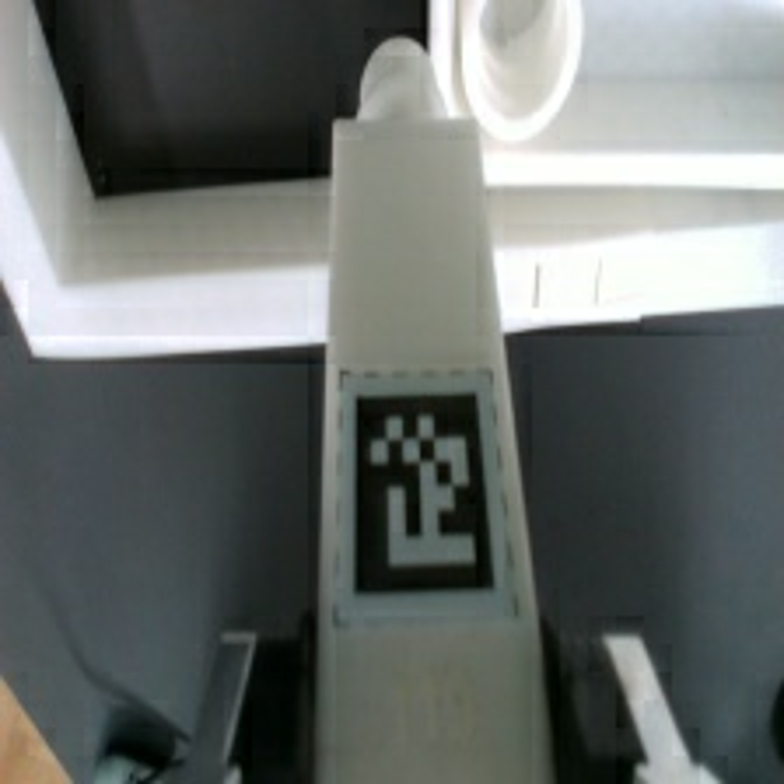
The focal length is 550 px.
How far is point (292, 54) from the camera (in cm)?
19.0
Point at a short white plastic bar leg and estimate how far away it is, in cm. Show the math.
Position in the image: (519, 57)
Opposite edges: (463, 71), (575, 71)
Size in pixels = 575 - 463 = 112 px
Physical size ≈ 3.2 cm
Distance = focal length * physical size / size in pixels = 550 * 3.2 / 112 = 15.7 cm
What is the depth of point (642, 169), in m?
0.18
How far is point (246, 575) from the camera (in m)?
0.32
